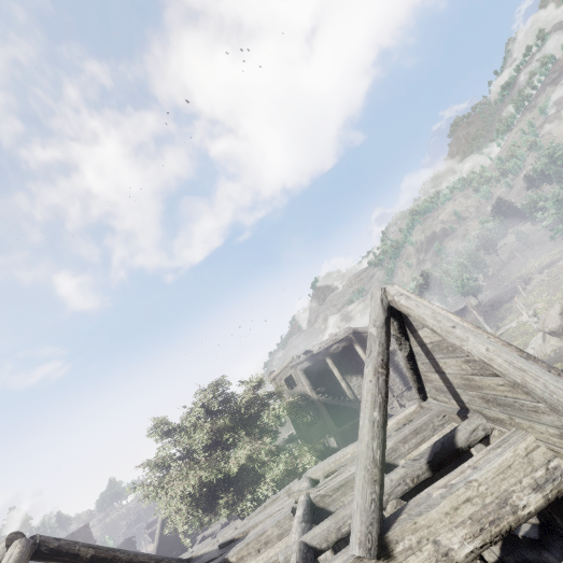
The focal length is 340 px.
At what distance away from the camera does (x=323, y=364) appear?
26718mm

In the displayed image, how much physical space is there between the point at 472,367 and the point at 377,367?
157 centimetres

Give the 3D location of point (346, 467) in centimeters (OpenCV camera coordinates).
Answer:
(191, 548, 977)

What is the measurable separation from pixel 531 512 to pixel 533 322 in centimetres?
3236

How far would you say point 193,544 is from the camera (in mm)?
27736

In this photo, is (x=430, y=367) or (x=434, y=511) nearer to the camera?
(x=434, y=511)

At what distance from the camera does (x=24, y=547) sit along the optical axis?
6994 millimetres

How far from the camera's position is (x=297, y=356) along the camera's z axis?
25983 millimetres

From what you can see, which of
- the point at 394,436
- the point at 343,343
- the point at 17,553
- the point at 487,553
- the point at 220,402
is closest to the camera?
the point at 17,553

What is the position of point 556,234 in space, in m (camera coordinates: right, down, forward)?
(36.47, -6.08, 43.92)

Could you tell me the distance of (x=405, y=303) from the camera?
6.52m

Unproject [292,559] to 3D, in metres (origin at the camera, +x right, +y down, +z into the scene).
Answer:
(0.21, 4.94, 5.93)

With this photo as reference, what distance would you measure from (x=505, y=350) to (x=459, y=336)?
29.7 inches

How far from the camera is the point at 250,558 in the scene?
27.4ft

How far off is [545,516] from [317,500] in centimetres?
504

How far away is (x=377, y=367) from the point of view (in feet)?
20.3

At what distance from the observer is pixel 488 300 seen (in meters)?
57.8

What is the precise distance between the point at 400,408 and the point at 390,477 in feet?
59.6

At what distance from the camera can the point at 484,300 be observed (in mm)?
59247

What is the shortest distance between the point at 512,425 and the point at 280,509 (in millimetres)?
7125

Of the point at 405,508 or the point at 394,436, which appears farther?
the point at 394,436

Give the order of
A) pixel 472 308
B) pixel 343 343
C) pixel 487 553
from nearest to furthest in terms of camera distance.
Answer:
1. pixel 487 553
2. pixel 343 343
3. pixel 472 308
